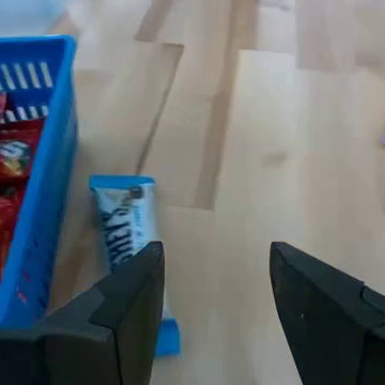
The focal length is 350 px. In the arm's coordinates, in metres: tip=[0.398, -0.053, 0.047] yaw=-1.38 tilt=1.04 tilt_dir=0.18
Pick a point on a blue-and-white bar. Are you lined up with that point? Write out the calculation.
Blue-and-white bar: at (128, 231)
Where the gripper would land, going straight down: (210, 315)
Error right in the image: about -0.036 m
Error up in the image: about 0.033 m
Image right, in the arm's axes = (cos(yaw), sin(yaw)) = (cos(-1.38), sin(-1.38)) = (0.190, -0.982)
Image up, in the arm's axes = (-sin(yaw), cos(yaw)) = (0.982, 0.190)
Move = error right * image right + error up * image up = -0.036 * (0.190, -0.982) + 0.033 * (0.982, 0.190) = (0.026, 0.042) m
Goal = tip + move = (0.398, -0.053) + (0.026, 0.042) = (0.424, -0.011) m
Length of the move = sqrt(0.026^2 + 0.042^2) = 0.049 m
Lined up (within 0.02 m)? 0.049 >= 0.02, so no
